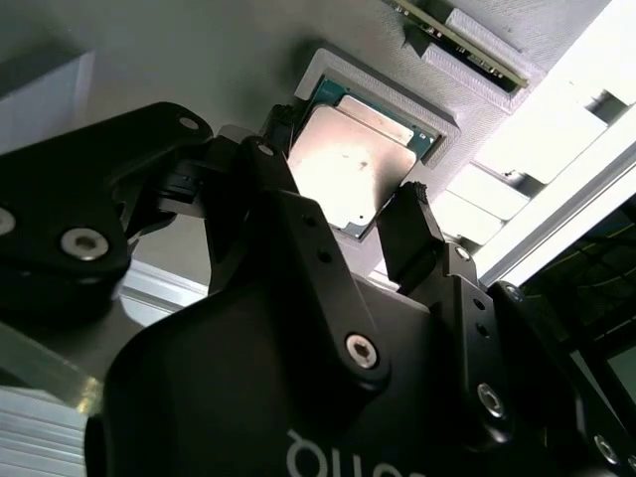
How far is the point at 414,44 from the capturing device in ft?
0.40

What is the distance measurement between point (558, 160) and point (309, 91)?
0.11 m

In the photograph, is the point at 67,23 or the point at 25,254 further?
the point at 67,23

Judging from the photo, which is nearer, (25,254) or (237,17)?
(25,254)

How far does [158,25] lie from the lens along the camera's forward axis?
0.13m

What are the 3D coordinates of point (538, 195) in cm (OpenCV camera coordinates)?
(9.9, -1.9, 17.5)

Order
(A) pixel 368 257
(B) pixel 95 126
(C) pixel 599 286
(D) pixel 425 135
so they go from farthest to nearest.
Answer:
1. (C) pixel 599 286
2. (A) pixel 368 257
3. (D) pixel 425 135
4. (B) pixel 95 126

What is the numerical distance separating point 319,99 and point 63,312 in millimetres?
99

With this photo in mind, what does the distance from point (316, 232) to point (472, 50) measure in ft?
0.22

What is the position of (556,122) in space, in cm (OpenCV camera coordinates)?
(9.5, -4.5, 15.4)

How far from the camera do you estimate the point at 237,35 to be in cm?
13.1

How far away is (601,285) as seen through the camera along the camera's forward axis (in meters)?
1.32

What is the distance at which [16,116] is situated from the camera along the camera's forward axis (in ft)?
0.36

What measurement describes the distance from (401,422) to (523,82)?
0.10 meters

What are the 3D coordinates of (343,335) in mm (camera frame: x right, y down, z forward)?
(5, 17, 68)

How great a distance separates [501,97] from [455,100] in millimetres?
26

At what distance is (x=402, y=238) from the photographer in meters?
0.14

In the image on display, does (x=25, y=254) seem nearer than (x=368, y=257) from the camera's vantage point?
Yes

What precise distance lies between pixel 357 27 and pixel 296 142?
0.04 m

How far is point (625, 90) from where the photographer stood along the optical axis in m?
0.14

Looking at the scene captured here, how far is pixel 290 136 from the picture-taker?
13.3cm

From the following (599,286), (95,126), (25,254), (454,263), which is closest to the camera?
(25,254)

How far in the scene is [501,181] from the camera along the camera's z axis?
0.565 ft
